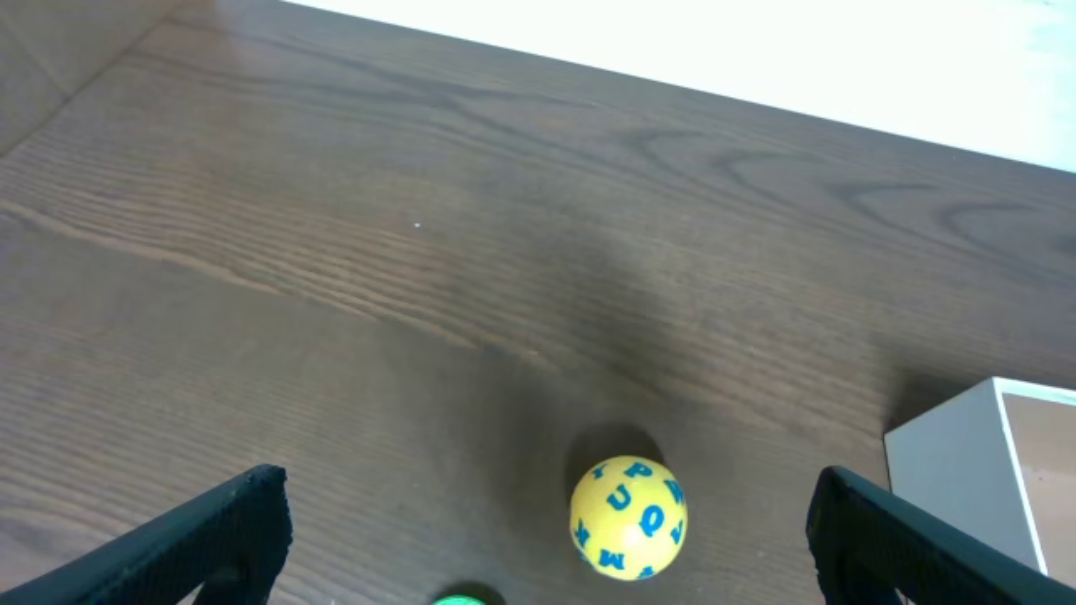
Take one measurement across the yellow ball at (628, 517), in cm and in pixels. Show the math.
Real span ≈ 6.2 cm
Edges: (570, 517), (686, 517)
Span in the image = 686 − 570 = 116 px
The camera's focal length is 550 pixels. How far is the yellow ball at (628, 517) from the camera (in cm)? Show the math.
Distance from the camera = focal length × real span ÷ span in the image = 550 × 6.2 ÷ 116 = 29.4 cm
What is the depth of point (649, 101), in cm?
54.8
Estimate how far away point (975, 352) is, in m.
0.416
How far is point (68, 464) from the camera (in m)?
0.339
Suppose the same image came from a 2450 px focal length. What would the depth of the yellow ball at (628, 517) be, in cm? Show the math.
Distance from the camera = focal length × real span ÷ span in the image = 2450 × 6.2 ÷ 116 = 130.9 cm
